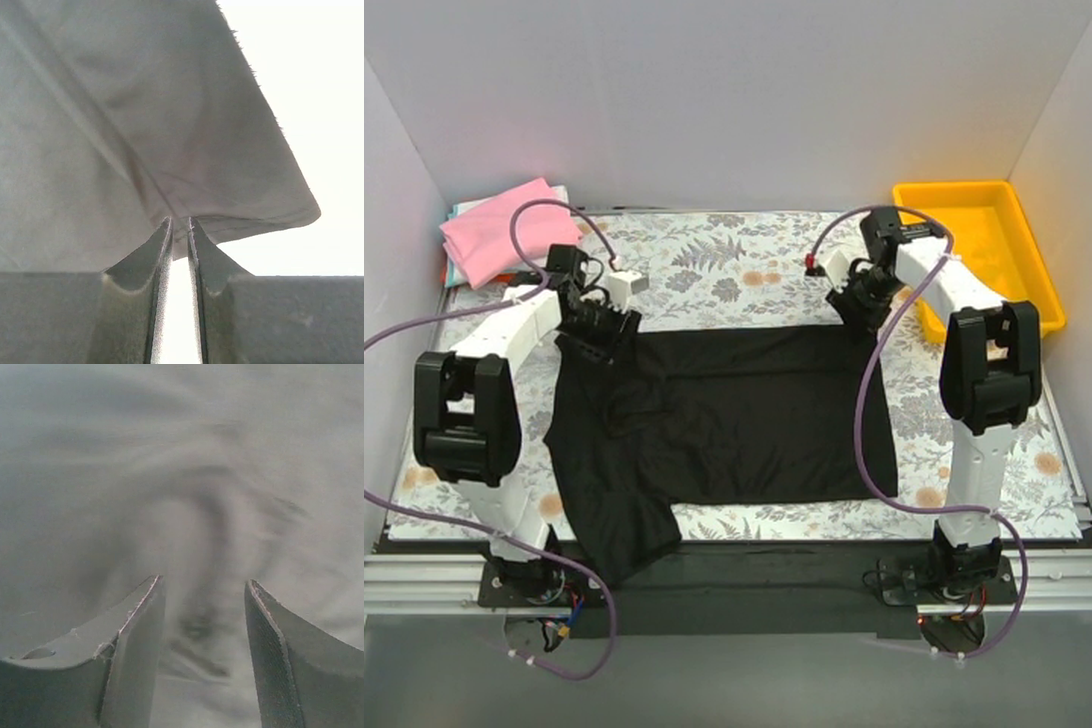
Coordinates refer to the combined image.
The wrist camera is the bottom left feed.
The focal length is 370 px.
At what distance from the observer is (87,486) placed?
0.185 meters

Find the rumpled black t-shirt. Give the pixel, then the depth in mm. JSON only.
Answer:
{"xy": [241, 453], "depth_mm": 201}

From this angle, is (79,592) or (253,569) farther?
(253,569)

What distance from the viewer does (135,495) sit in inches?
7.62

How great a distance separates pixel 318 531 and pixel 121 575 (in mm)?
129

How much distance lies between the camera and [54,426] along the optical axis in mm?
170

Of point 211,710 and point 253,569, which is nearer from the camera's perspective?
point 253,569

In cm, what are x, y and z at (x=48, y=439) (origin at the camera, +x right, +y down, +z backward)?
(-6.1, -4.9, -17.2)

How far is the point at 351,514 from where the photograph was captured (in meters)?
0.241

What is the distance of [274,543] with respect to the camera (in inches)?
9.09

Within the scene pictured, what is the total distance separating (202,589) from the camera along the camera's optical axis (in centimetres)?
22.8

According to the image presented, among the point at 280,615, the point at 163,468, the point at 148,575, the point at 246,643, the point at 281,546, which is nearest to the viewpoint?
the point at 280,615

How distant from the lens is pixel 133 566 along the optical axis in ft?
0.683

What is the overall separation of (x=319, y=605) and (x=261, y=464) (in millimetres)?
119

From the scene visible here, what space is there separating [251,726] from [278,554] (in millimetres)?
150

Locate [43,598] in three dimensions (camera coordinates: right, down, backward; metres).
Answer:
(-0.074, 0.028, -0.200)

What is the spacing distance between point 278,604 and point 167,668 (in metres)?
0.154

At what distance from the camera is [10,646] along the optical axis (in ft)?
0.673
